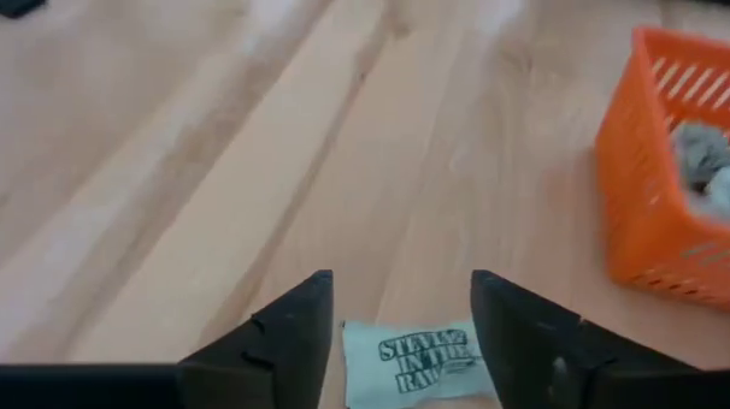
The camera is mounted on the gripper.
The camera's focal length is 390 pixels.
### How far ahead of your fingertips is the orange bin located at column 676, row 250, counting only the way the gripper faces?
2.3 centimetres

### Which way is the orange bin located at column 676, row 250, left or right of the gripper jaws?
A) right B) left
A)

